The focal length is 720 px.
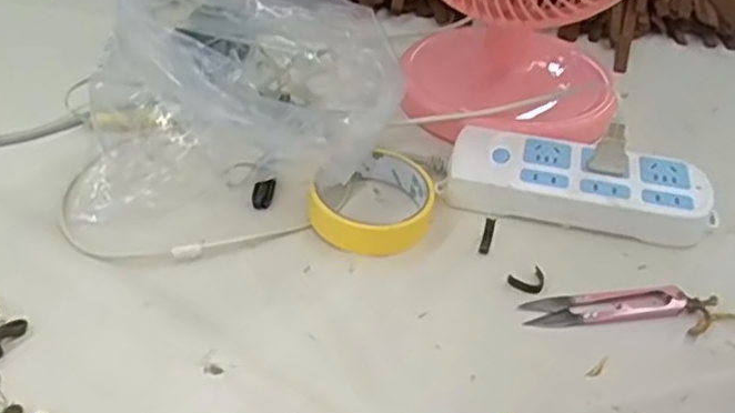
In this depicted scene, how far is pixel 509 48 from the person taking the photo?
0.670 meters

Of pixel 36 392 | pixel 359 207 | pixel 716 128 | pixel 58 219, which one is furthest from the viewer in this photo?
pixel 716 128

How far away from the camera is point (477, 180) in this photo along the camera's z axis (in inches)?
20.08

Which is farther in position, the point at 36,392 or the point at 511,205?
the point at 511,205

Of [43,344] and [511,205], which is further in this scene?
[511,205]

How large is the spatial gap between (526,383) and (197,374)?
18.3 centimetres

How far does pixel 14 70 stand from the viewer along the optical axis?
0.638 meters

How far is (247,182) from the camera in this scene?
518mm

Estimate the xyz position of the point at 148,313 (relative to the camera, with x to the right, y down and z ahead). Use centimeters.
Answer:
(-13.0, 6.3, 42.7)

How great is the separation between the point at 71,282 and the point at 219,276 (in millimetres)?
89

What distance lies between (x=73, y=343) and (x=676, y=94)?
0.599 meters

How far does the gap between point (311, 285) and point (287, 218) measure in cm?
6.7

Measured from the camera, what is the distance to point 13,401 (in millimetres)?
378

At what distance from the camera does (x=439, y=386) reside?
40.3 cm

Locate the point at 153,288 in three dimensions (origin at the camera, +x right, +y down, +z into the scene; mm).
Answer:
(-131, 50, 443)

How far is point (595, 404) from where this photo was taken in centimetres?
39.3

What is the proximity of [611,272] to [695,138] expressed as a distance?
12.11 inches

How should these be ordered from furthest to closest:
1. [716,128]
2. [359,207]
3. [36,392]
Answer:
[716,128]
[359,207]
[36,392]

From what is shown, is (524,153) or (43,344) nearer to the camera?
(43,344)

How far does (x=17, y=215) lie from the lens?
1.605 ft

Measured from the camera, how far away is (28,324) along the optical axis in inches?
16.47

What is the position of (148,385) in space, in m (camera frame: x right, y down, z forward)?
(-0.118, 0.097, 0.389)

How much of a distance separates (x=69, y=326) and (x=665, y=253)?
38.9 cm
